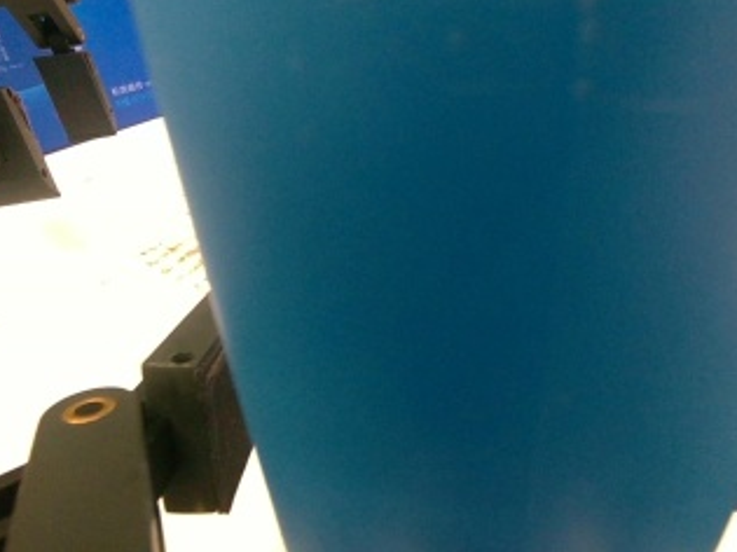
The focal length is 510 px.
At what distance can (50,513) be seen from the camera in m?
0.055

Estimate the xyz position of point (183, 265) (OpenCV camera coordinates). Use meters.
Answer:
(-0.096, -0.005, 0.268)

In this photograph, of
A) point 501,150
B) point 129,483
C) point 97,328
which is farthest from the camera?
point 97,328

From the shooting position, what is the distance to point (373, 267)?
0.153 feet

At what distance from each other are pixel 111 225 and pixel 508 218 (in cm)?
31.7

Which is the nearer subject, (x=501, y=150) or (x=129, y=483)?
(x=501, y=150)

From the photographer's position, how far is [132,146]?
1.368ft

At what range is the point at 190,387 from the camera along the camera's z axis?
0.237 feet

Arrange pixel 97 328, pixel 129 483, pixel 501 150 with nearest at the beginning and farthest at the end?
pixel 501 150
pixel 129 483
pixel 97 328

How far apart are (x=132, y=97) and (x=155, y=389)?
465 mm

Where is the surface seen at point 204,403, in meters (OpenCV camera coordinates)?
(-0.023, 0.018, 0.073)

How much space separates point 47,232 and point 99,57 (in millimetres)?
204

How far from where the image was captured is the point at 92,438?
0.065m

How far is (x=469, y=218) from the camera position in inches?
1.65

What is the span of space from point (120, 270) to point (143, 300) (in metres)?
0.035

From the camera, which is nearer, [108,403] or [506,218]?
[506,218]

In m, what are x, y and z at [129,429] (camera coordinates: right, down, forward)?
(-0.031, 0.020, 0.067)

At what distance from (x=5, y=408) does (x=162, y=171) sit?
21.4cm

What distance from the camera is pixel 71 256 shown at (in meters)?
0.285

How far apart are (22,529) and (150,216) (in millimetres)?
288

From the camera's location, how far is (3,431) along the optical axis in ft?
0.626

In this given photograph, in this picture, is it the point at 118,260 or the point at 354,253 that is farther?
the point at 118,260

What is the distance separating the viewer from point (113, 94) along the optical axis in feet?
1.478
